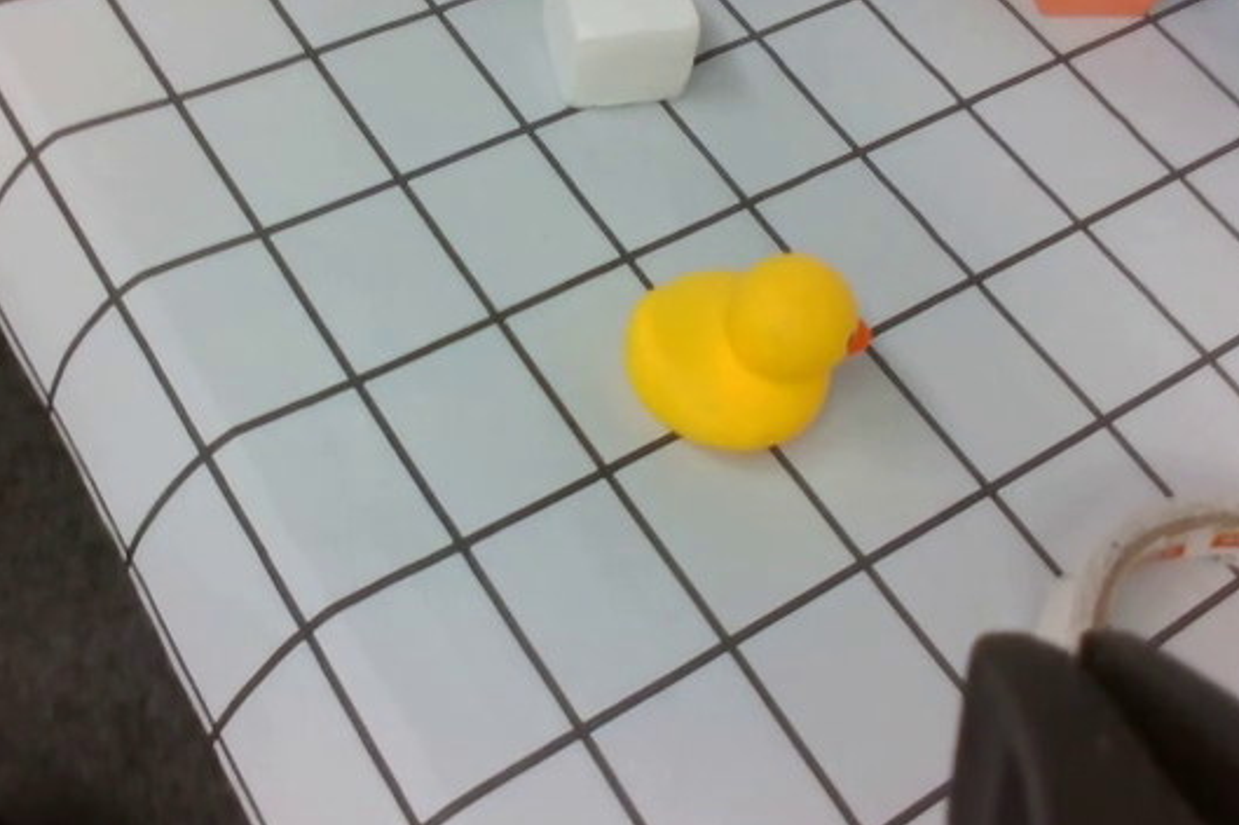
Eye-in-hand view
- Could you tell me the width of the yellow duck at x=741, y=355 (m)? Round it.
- ~0.05 m.
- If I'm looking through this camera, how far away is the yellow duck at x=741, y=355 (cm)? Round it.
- ~33 cm.
